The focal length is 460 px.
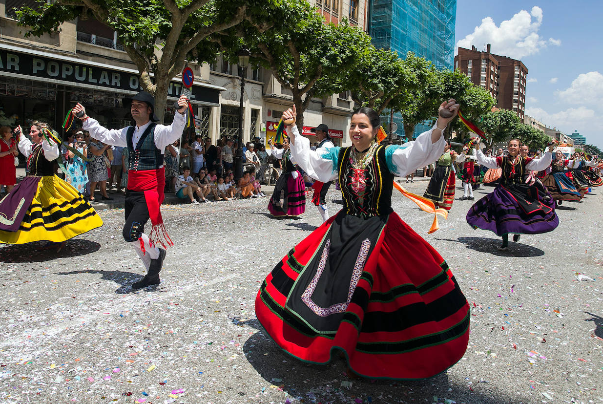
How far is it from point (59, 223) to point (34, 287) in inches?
54.5

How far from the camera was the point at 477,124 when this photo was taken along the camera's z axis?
4791 cm

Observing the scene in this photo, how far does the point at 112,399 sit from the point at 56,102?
1576 centimetres

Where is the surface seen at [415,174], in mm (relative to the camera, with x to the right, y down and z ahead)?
(7809, -1906, 31493)

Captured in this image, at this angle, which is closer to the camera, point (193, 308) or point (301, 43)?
point (193, 308)

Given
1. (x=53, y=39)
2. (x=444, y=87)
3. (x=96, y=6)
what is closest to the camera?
(x=96, y=6)

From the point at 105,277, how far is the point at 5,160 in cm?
644

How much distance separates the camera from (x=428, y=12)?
1920 inches

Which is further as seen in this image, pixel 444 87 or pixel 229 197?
pixel 444 87

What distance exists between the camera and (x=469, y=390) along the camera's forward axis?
302 centimetres

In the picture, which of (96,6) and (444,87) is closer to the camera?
(96,6)

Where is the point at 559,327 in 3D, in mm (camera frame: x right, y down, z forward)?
(2378, 1151, 4280)

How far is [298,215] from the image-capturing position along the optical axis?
986 centimetres

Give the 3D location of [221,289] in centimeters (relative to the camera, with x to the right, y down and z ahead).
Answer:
(-82, 91, 474)

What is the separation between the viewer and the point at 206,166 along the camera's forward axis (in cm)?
1492

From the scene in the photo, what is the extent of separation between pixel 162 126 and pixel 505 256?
5571mm

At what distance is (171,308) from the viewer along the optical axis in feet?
13.6

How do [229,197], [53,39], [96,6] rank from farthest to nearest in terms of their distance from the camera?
[53,39], [229,197], [96,6]

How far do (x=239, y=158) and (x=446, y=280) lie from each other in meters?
13.4

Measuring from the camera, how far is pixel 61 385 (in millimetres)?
2805

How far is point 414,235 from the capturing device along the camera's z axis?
3166 millimetres

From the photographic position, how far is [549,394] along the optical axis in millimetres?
3033

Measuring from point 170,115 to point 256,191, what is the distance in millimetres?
7545
